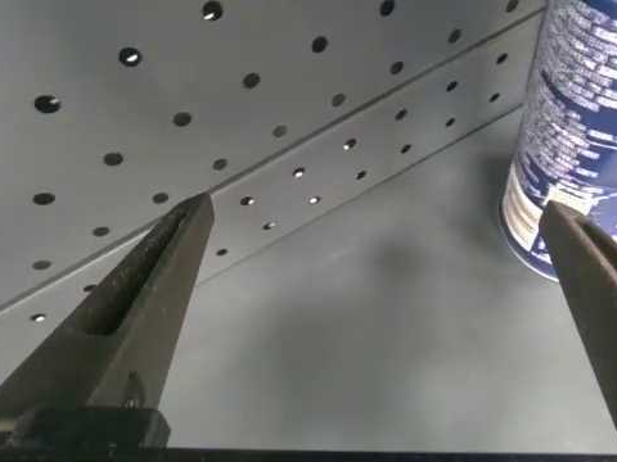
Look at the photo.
1. From the camera's point of view, which is nearer: the spot at pixel (131, 158) or the spot at pixel (462, 294)?
the spot at pixel (131, 158)
2. Give me the range from the camera to the spot at pixel (304, 75).
around 13.9 cm
3. Checking: how far is the spot at pixel (12, 44) from my camera right now?
around 10.0 cm
4. Distance of the spot at pixel (471, 340) from the lens?
around 16.5 cm
5. Along the viewing direction, how far away is the spot at pixel (319, 69)?
around 14.0 cm
6. is the spot at pixel (133, 198) closer than 20 cm to the camera
yes
7. What is the true 3D distance from the spot at pixel (131, 158) to the spot at pixel (319, 69)?
around 6.7 cm
8. Estimate the real-world distance between the spot at pixel (133, 198) and the spot at pixel (12, 44).
around 6.0 cm
